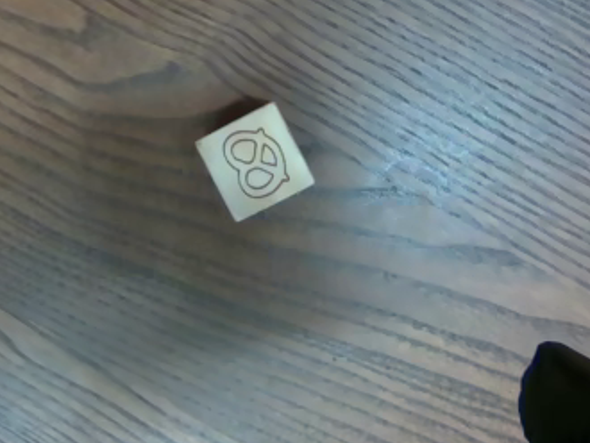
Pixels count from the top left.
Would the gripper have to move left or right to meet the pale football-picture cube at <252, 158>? right
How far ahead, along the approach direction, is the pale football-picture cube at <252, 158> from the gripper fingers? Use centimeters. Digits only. 10.2
